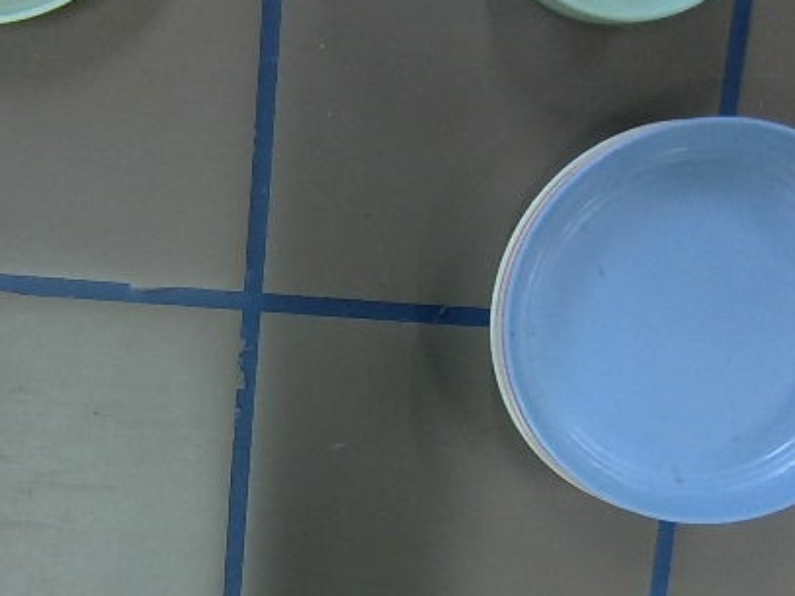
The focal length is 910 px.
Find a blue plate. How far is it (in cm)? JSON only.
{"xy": [700, 309], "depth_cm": 48.3}
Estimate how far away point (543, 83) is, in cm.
46.8
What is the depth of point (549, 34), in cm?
46.4
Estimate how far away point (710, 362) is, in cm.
48.7
